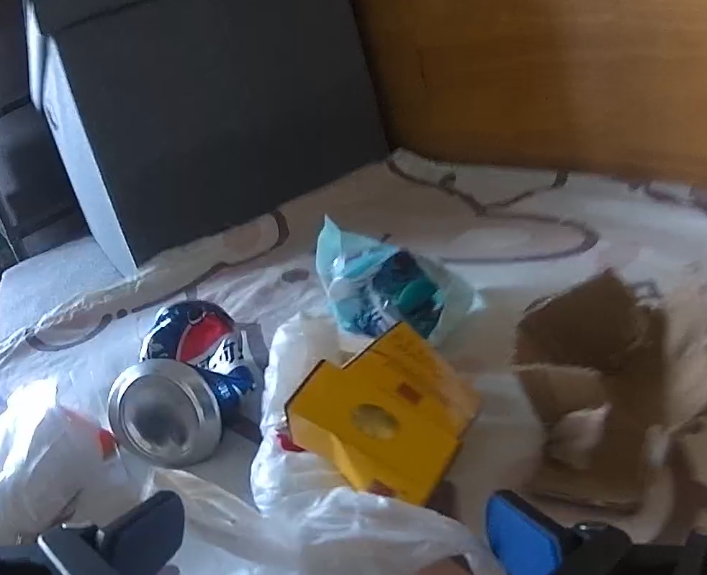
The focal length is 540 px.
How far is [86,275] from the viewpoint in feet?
2.405

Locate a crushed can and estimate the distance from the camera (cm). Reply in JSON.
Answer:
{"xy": [177, 390], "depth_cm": 24.8}

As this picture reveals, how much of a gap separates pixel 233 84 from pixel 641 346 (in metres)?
0.489

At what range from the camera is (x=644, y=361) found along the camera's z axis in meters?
0.200

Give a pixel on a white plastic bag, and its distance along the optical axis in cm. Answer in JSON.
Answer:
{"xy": [386, 548], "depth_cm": 11.9}

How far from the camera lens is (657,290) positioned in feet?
0.961

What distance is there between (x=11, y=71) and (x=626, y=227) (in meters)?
1.231

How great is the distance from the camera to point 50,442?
0.242m

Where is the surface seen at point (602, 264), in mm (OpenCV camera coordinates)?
(170, -20, 340)

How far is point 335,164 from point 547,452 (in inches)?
19.47

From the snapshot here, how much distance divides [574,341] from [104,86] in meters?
0.486

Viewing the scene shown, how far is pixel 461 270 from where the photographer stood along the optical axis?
0.389 meters

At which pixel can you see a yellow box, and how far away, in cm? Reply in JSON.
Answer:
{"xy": [386, 419], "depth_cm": 17.1}

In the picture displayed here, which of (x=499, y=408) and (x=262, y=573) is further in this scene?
(x=499, y=408)

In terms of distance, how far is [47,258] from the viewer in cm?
101.1

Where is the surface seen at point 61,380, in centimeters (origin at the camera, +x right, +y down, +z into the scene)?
(-23.8, 6.9, 38.6)

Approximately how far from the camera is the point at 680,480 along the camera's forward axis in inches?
6.69

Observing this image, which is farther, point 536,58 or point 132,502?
point 536,58

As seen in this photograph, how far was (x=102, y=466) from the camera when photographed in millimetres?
265

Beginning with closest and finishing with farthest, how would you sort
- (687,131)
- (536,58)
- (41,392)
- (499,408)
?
(499,408) → (41,392) → (687,131) → (536,58)
